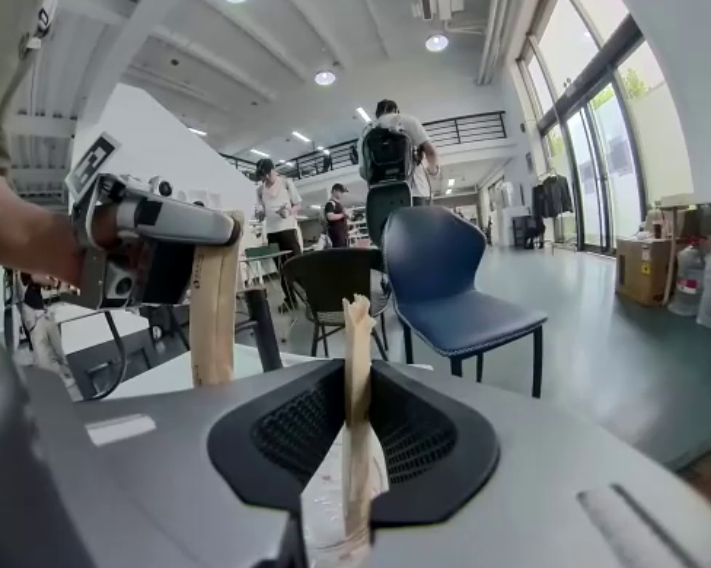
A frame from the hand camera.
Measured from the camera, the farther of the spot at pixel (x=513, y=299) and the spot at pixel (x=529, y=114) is the spot at pixel (x=529, y=114).
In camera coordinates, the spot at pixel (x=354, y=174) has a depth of 5.55 m.
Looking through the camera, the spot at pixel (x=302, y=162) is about 6.47 m away.
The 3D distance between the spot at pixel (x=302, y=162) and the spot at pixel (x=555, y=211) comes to 6.98 m.
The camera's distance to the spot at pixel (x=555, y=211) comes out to 2.73 m.
